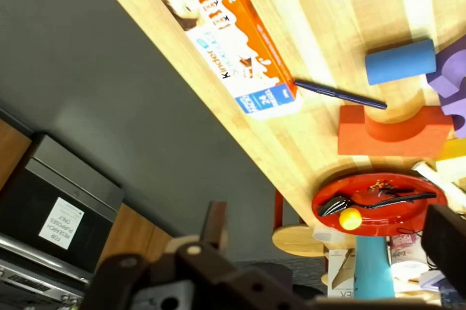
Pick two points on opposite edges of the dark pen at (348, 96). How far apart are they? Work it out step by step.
True size ≈ 13.6 cm
Opposite edges: (294, 82), (386, 107)
Size in the image = sqrt((386 - 294)^2 + (107 - 82)^2) = 95 px
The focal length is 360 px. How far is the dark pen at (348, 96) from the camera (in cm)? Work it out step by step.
Depth = focal length * true size / size in the image = 360 * 13.6 / 95 = 51.5 cm
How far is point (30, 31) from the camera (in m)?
1.752
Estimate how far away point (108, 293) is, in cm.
9.2
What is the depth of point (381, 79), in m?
0.438
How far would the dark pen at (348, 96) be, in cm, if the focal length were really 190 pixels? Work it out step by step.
Depth = focal length * true size / size in the image = 190 * 13.6 / 95 = 27.2 cm
